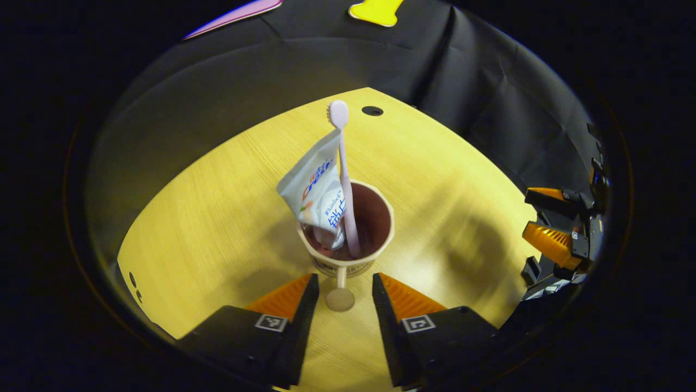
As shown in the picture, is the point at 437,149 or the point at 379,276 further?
the point at 437,149

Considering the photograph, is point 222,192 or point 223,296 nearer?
point 223,296

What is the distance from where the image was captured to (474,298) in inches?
7.34

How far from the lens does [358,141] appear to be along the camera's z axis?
0.320 metres

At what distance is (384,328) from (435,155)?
34.5 cm

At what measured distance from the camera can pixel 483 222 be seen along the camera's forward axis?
24.8cm

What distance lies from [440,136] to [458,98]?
13.66 inches

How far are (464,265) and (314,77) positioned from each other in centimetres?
49.0

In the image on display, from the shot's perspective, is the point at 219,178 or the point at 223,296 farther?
the point at 219,178

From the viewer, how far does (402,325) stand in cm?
6.3

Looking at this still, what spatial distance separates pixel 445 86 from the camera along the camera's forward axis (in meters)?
0.431

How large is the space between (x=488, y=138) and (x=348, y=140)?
54.7 cm

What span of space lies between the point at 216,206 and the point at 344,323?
0.283 metres

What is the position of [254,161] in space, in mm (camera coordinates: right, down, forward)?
(-169, -81, 279)

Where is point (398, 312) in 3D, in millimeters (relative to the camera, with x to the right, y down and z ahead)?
(30, 74, 79)

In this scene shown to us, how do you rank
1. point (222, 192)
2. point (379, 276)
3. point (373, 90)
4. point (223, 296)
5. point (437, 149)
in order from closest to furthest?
point (379, 276) < point (223, 296) < point (222, 192) < point (437, 149) < point (373, 90)

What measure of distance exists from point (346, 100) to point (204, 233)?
1.504ft

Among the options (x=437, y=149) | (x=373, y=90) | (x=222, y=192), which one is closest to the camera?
(x=222, y=192)

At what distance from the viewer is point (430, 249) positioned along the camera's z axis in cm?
23.1

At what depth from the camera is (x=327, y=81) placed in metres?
0.308

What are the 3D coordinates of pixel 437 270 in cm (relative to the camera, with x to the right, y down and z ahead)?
(13.5, 11.8, 21.7)

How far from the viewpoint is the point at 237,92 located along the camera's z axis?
0.655 feet

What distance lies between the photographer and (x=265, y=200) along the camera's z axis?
0.810ft
